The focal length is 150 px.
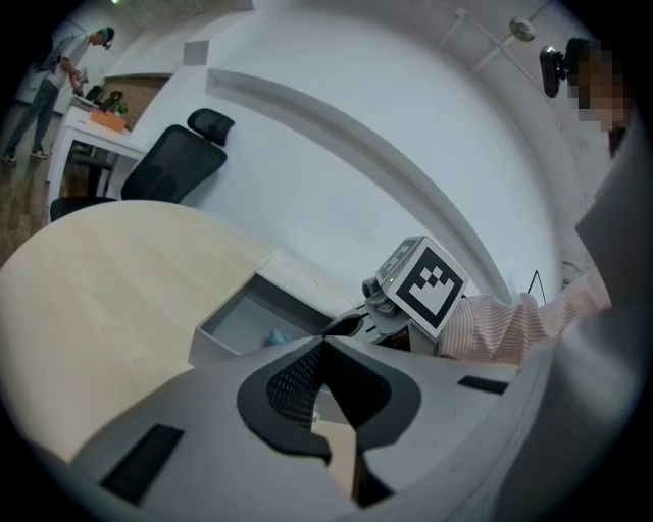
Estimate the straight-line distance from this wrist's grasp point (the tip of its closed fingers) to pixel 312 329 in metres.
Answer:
0.160

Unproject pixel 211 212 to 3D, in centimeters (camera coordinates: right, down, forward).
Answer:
(-70.8, -28.8, 81.1)

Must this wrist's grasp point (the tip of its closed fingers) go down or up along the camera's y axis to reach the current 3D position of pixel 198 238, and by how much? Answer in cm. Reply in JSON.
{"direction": "up", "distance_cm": 10.3}

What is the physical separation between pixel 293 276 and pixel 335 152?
2.662 ft

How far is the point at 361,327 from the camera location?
150 mm

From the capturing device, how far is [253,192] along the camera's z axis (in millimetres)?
798

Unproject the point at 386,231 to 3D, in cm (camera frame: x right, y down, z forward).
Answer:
(34.8, -15.4, 84.2)

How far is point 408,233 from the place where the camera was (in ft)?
2.772

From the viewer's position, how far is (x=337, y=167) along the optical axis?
782 millimetres

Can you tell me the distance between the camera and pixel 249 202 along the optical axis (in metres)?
0.807

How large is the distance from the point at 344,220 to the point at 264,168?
54.9cm

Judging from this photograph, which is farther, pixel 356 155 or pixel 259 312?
pixel 356 155

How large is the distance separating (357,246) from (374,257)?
123 mm

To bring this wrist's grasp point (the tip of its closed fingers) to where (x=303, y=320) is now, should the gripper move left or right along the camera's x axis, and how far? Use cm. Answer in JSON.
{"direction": "left", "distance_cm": 4.4}

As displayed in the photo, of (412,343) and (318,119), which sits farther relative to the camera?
(318,119)

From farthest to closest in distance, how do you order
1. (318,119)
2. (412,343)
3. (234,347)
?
(318,119), (234,347), (412,343)

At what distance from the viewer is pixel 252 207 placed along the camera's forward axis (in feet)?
2.664

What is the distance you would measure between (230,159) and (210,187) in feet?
0.691

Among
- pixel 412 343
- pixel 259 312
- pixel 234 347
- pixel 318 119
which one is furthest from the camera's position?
pixel 318 119

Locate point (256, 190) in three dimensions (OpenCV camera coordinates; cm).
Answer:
(-39.4, -39.3, 79.6)

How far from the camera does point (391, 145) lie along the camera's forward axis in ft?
2.058

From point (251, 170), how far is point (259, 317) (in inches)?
35.07

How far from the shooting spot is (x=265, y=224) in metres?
0.829

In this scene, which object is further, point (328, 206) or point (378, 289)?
point (328, 206)

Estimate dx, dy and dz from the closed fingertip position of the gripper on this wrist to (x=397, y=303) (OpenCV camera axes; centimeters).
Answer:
(4.9, -1.8, 0.3)

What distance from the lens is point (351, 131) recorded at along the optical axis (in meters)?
0.696

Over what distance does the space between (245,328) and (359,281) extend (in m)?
0.775
